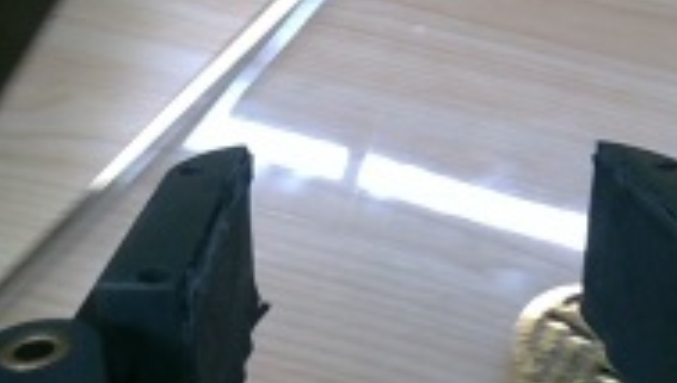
Prompt: Which of these two is further from the camera: the gold knob @ (567, 381), the lid @ (675, 41)?
A. the lid B. the gold knob
Response: A.

Prompt: What distance separates pixel (313, 177) from the camera?
A. 5 cm B. 21 cm C. 10 cm
Response: B.

Prompt: Taking 46 cm as the threshold, is pixel (467, 202) beyond it from the camera?
A. Yes B. No
Response: B.

Prompt: depth of pixel (281, 202)
A. 83 cm B. 20 cm C. 41 cm
Response: B.

Prompt: What is the depth value of pixel (385, 187)?
A. 20 cm B. 32 cm
Response: A.

Prompt: please estimate depth for pixel (306, 241)
A. 38 cm B. 20 cm C. 6 cm D. 10 cm
Response: B.

Prompt: How distant is the gold knob @ (567, 381) from pixel (428, 123)?
A. 8 cm B. 6 cm
Response: A.

Prompt: does pixel (428, 123) exceed 37 cm in distance from the camera
A. Yes B. No
Response: B.

